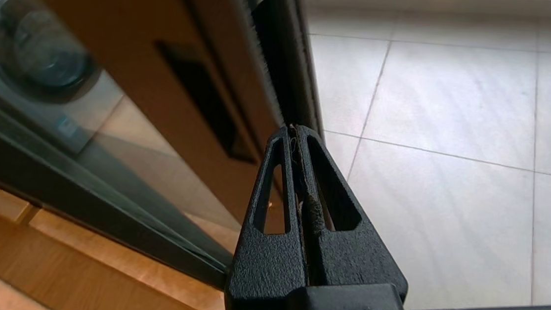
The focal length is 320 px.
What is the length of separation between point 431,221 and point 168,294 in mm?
1022

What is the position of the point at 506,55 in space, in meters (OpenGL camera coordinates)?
(1.063, 0.460, -1.478)

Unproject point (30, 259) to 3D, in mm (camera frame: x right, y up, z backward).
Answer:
(-1111, -474, -1413)

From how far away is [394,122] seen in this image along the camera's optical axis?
4.749ft

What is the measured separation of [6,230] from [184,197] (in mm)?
907

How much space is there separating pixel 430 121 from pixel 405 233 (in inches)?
20.43

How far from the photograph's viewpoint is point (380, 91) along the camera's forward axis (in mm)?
1543

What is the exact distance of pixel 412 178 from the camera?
4.303 ft

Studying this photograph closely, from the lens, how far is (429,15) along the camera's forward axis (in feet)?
5.58

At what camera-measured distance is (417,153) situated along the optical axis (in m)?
1.36

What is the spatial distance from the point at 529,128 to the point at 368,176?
65.7cm

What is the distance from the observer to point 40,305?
130.0 cm

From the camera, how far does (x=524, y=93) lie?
1.37 metres

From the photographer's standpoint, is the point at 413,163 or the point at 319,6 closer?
the point at 413,163

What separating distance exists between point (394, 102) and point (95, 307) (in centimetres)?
154.0

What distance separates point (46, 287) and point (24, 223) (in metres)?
0.38

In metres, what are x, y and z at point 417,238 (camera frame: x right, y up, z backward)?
(0.525, -0.308, -1.201)

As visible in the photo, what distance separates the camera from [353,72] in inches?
64.48

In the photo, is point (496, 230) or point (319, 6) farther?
point (319, 6)

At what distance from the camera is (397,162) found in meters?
1.35
